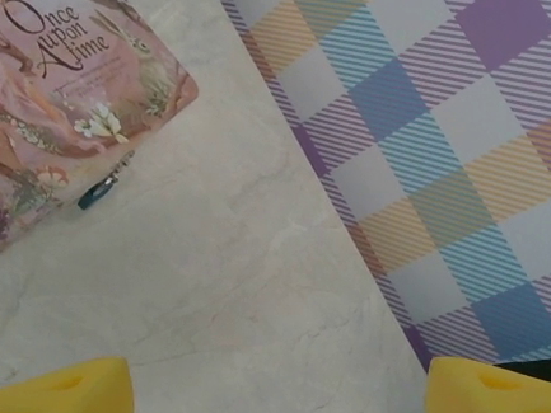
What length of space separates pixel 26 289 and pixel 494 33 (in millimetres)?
595

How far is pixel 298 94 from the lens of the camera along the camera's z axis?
0.78 m

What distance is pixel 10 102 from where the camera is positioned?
0.934 feet

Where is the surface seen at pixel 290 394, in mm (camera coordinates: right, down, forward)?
(14, 176, 470)

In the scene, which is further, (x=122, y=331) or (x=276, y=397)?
(x=276, y=397)

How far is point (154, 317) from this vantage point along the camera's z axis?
1.304ft

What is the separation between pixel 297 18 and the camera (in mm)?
753

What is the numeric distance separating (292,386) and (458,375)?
1.383 ft

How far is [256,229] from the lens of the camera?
546 millimetres

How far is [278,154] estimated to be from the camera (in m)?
0.65

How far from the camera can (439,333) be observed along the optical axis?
0.73 m

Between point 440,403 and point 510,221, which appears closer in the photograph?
point 440,403

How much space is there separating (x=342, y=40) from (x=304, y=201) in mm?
255

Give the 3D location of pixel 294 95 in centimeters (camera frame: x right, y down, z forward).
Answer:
(3.0, -17.4, 78.1)

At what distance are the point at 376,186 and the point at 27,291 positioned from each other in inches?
20.57

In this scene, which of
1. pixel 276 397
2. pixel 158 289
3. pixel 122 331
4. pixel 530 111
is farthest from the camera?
pixel 530 111

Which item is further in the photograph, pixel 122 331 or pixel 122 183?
pixel 122 183

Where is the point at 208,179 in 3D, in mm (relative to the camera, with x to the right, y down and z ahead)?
(-71, -28, 525)

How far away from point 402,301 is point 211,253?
0.38m

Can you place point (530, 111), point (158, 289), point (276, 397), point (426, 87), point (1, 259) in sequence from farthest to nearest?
point (426, 87)
point (530, 111)
point (276, 397)
point (158, 289)
point (1, 259)

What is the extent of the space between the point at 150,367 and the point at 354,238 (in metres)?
0.46

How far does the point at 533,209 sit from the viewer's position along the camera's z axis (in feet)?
2.10

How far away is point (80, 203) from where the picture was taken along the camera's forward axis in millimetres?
368
